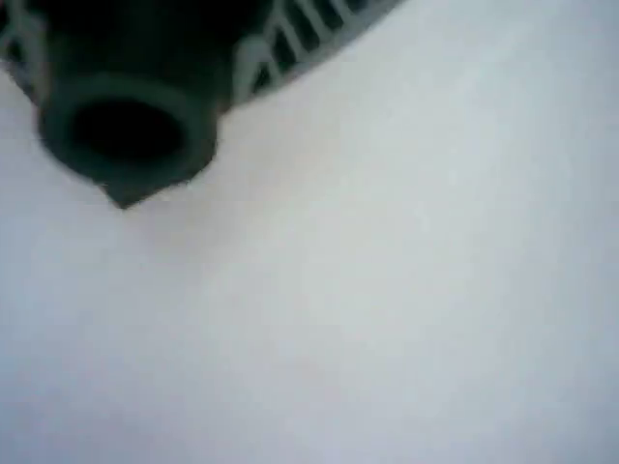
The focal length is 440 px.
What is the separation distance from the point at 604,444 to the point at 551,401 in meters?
0.025

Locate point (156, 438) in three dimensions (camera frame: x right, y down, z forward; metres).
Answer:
(-0.065, 0.093, 0.193)

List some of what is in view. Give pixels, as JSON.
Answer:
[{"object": "matte black hollow sleeve", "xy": [127, 136]}]

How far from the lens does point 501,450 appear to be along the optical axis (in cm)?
18.3

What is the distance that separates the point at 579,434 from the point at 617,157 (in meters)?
0.135

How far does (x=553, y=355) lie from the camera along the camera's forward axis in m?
0.196

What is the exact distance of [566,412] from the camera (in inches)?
7.34

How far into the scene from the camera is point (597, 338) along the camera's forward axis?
0.646 ft

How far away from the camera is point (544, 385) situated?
19.1cm

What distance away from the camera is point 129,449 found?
0.631ft

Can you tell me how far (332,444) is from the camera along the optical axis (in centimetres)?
18.8

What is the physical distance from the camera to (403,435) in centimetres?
18.8

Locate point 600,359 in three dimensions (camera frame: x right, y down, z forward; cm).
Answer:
(13.0, 5.9, 19.3)
